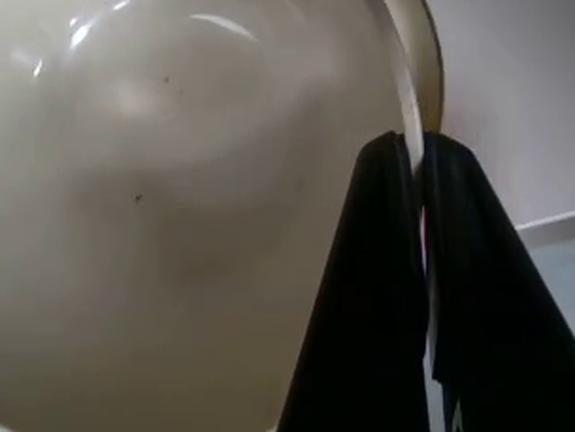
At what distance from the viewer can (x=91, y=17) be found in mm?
192

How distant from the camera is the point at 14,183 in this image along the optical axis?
0.199 meters

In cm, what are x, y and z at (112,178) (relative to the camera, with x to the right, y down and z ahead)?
(-5.6, -1.3, 20.7)

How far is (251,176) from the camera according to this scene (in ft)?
0.647

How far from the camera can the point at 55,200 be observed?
0.204 metres

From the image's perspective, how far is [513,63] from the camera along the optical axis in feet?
0.667

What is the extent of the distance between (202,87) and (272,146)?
0.029m

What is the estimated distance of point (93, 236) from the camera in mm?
204

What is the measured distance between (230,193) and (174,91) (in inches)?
1.45

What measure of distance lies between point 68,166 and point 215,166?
0.152ft

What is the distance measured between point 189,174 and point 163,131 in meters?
0.016

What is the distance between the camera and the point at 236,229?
0.199 metres

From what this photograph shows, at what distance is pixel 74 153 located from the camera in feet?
0.673

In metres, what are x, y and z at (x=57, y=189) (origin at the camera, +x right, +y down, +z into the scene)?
(-0.071, -0.009, 0.204)

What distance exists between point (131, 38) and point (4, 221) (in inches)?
2.62

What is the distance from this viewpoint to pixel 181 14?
18.9 centimetres

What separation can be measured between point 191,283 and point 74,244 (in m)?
0.038

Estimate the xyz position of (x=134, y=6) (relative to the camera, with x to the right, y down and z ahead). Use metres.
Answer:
(-0.046, -0.063, 0.189)
